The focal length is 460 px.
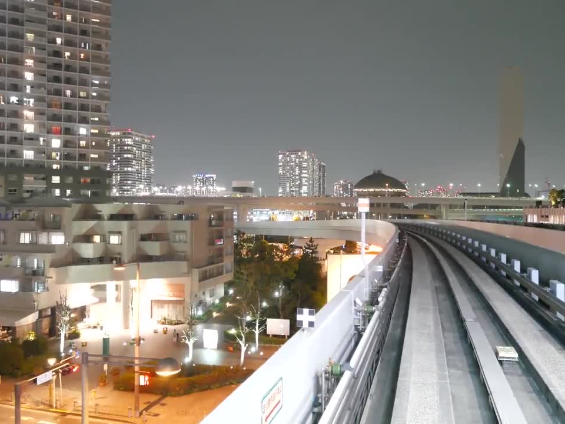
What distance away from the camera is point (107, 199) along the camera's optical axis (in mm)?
77573

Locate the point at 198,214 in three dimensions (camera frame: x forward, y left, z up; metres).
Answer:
(49.04, 8.86, -0.23)

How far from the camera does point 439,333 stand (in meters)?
9.34

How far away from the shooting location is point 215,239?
2015 inches

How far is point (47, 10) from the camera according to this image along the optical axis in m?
71.7

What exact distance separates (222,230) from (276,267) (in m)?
7.42

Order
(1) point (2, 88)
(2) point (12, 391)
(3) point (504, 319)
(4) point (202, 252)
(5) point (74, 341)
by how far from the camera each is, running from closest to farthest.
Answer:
(3) point (504, 319) → (2) point (12, 391) → (5) point (74, 341) → (4) point (202, 252) → (1) point (2, 88)

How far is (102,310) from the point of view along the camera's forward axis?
4498cm

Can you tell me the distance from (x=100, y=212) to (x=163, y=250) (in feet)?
23.4

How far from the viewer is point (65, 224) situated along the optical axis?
4217 cm

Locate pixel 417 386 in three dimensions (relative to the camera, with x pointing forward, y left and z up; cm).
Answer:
(647, -191, -246)

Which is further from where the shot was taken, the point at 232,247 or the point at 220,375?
the point at 232,247

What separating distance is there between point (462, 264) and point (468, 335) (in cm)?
1305

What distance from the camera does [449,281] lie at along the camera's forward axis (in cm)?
1589

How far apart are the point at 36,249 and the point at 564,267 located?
4165cm

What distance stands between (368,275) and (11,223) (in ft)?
137

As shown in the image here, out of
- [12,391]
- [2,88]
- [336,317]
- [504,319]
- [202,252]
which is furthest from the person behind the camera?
[2,88]

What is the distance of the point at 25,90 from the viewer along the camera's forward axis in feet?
232

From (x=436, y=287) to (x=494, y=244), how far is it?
8.69 metres

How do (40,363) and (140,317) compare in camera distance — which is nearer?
(40,363)

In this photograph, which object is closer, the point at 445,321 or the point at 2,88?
the point at 445,321

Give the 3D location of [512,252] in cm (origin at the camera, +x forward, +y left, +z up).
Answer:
(1768, -895, -157)

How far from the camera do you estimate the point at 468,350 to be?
837 centimetres
